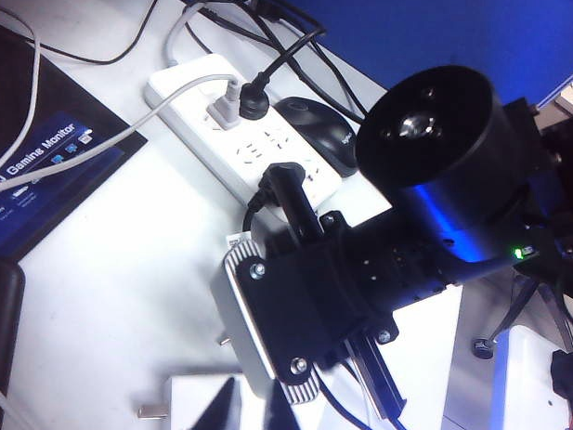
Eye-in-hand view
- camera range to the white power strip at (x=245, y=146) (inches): 15
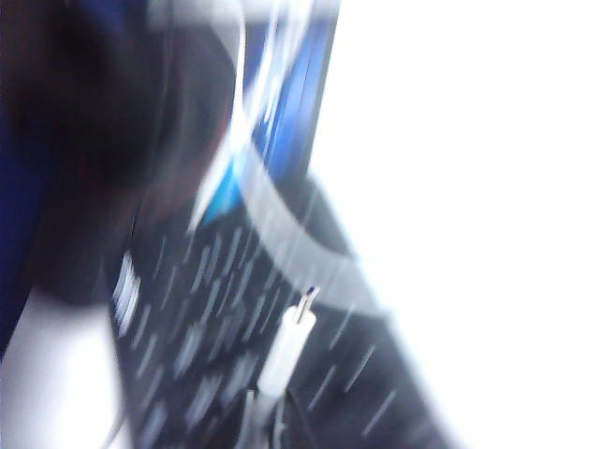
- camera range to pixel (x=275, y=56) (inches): 12
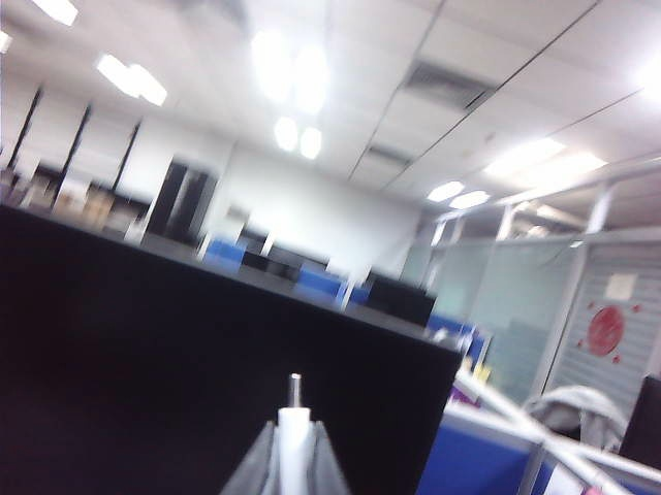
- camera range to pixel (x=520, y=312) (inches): 130
